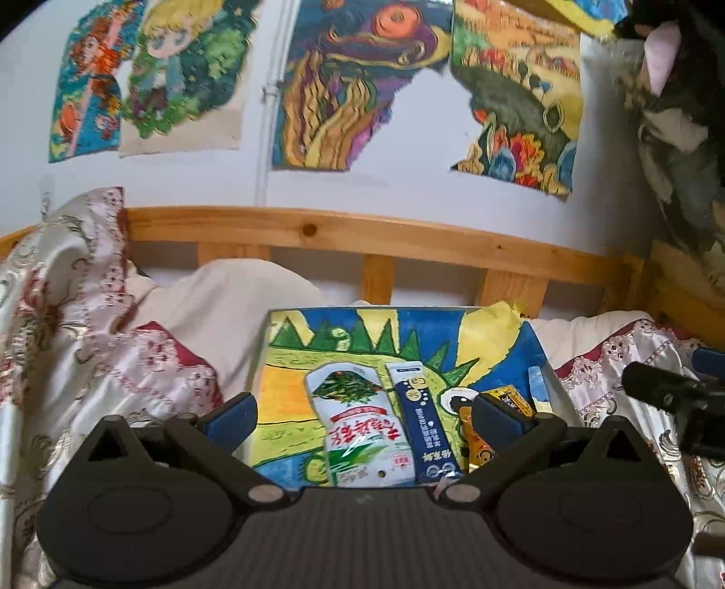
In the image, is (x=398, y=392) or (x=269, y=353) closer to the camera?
(x=398, y=392)

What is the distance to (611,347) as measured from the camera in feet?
1.301

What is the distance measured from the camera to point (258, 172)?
0.488 m

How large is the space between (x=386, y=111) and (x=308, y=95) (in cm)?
12.5

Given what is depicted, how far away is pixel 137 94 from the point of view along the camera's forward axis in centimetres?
40.5

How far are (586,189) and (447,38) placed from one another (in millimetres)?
370

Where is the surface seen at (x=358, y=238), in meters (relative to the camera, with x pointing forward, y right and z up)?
(0.471, -0.009, 0.109)

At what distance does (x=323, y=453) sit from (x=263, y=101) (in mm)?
508

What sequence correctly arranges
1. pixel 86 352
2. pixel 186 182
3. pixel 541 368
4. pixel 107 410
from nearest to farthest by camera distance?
pixel 107 410 → pixel 86 352 → pixel 541 368 → pixel 186 182

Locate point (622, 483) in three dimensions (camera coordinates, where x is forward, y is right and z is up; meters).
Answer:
(0.049, 0.056, -0.036)

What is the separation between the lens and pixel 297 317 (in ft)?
1.455

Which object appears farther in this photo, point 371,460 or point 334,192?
point 334,192

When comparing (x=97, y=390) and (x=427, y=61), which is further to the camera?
(x=427, y=61)

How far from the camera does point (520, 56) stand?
40.5cm

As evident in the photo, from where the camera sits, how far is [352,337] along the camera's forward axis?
1.449 ft

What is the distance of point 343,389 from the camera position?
1.156ft

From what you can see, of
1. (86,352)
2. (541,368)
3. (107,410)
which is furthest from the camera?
(541,368)

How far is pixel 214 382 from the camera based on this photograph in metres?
0.341

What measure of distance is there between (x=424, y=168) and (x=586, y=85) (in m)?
0.385

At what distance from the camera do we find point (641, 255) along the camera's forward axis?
0.544 metres

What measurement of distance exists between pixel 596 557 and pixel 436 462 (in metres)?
0.278

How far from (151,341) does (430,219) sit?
1.456 ft

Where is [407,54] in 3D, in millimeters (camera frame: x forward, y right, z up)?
(415, 67, 417)
